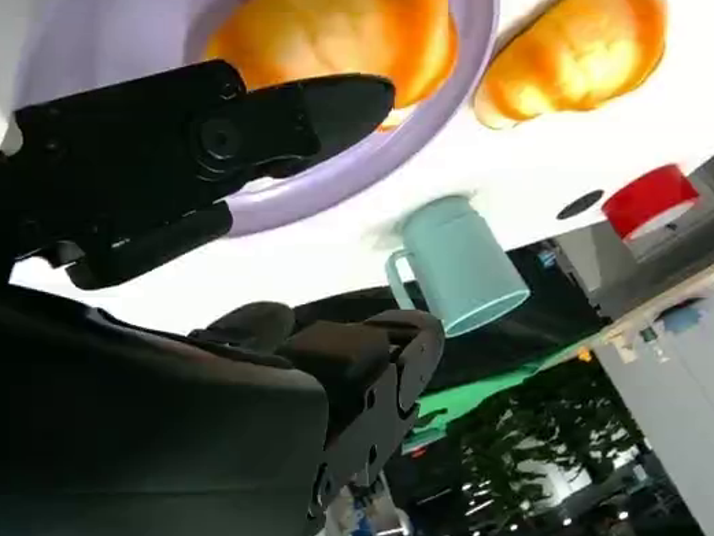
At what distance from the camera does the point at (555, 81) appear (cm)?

27.7 cm

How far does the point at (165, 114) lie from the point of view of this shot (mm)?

80 mm

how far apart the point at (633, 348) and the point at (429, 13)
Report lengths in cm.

249.4 cm

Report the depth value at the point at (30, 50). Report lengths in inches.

6.9 in

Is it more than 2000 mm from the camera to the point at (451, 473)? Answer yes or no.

yes

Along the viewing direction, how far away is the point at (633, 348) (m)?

2.346 m

